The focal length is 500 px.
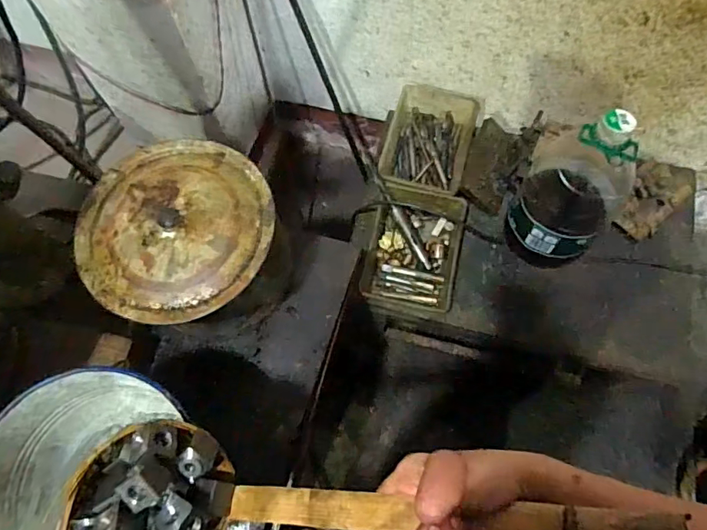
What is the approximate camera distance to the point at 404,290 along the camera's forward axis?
1.007m

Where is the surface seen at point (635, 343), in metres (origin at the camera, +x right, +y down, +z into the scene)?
(0.576, 0.161, 1.025)

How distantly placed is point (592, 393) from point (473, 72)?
2.867ft

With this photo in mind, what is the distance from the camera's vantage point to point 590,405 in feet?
4.319

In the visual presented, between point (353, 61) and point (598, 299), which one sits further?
point (353, 61)

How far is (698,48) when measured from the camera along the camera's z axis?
0.973 m

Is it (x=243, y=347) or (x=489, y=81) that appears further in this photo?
(x=489, y=81)

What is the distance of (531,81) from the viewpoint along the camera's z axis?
3.851 ft

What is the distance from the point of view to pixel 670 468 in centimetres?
137.6

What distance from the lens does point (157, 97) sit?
3.787 feet

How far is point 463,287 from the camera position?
104.2cm

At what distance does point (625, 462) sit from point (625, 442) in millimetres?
52

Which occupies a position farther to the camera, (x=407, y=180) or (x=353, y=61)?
(x=353, y=61)

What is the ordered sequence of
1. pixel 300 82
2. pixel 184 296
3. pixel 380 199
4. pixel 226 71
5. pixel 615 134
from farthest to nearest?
1. pixel 300 82
2. pixel 226 71
3. pixel 380 199
4. pixel 615 134
5. pixel 184 296

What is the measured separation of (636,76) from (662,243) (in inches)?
14.38

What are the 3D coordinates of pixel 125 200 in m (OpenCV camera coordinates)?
(-0.305, -0.087, 0.665)

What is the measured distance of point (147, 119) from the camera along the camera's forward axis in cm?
125.1

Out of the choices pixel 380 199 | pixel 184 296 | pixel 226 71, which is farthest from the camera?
pixel 226 71

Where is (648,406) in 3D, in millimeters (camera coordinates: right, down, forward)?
(805, 387, 1369)

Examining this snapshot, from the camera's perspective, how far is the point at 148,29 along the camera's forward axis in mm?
969

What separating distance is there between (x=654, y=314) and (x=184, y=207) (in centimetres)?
94.8

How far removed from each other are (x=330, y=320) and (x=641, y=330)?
2.213 feet

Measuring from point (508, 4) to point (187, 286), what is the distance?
0.840 meters
